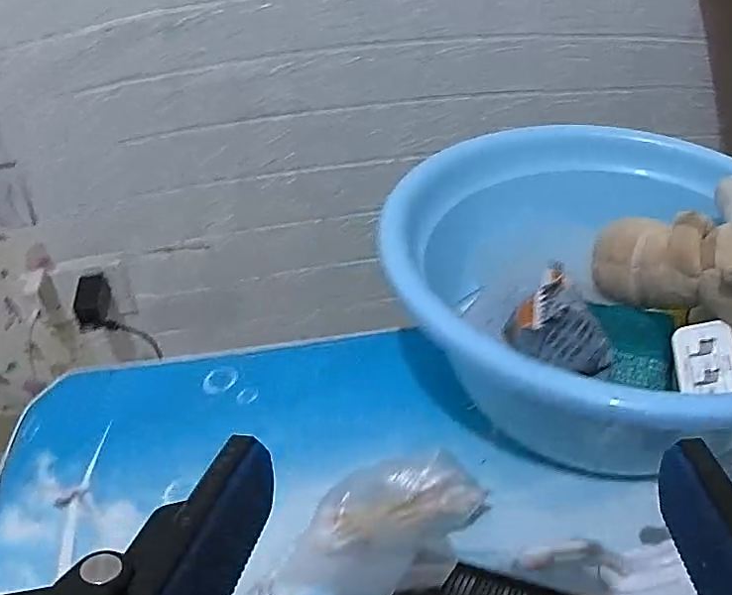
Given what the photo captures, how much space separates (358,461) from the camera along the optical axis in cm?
30.2

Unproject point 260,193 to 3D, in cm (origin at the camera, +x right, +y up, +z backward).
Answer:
(-13.9, 13.2, -77.4)

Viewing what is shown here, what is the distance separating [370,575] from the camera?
0.250m

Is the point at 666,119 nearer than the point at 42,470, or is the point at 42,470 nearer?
the point at 42,470

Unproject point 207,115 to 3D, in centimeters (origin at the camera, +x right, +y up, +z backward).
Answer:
(-19.6, 21.6, -69.8)

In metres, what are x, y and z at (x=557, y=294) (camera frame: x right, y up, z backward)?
(0.074, 0.001, -0.227)

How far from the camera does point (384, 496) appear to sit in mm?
239

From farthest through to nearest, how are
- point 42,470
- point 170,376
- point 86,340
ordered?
point 86,340
point 170,376
point 42,470

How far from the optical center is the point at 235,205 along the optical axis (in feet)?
2.553

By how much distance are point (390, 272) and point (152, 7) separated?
20.94 inches

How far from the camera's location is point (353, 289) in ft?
2.908

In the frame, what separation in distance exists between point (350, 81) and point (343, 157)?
3.95 inches

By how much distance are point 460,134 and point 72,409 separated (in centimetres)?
58.0

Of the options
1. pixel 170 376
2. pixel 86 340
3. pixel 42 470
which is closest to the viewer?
pixel 42 470

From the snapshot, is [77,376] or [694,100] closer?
[77,376]

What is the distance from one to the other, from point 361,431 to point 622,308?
0.149 metres

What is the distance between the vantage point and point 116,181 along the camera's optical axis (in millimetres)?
732

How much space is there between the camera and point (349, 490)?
0.809 feet

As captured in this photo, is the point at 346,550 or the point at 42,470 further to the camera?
the point at 42,470

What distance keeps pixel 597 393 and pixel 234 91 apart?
60.9 cm

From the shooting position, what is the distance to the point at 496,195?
370 mm

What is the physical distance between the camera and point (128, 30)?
617mm

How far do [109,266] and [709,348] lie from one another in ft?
2.551
